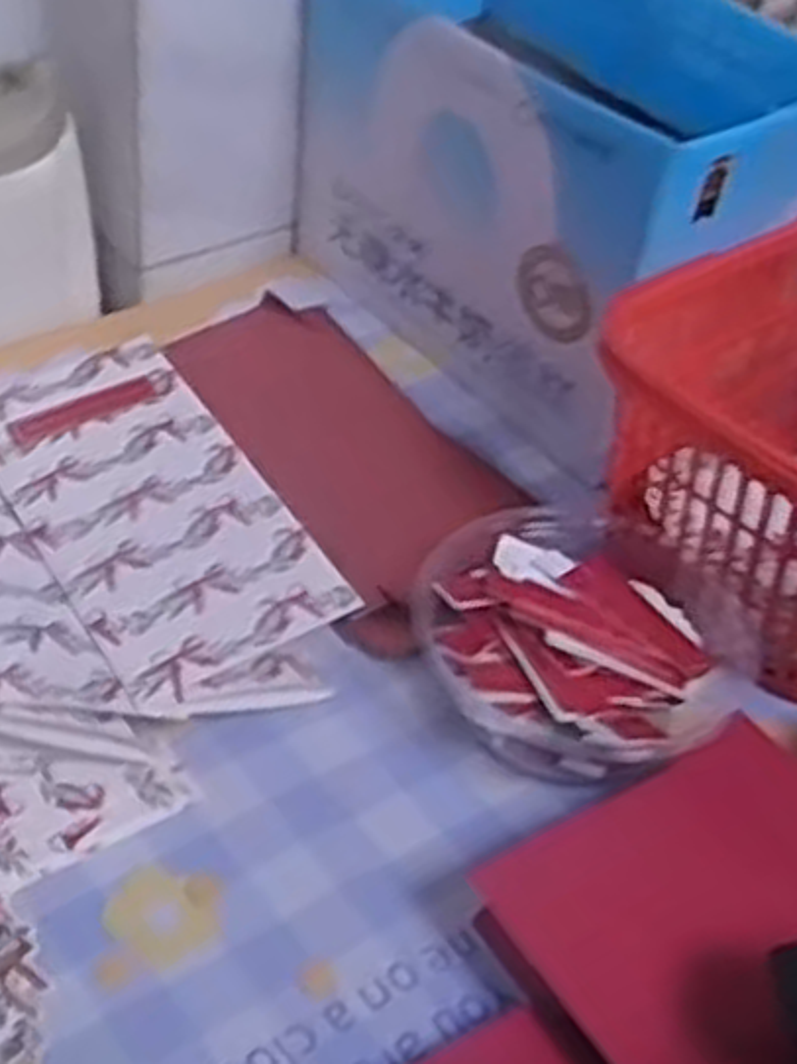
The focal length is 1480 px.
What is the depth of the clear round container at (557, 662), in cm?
52.0
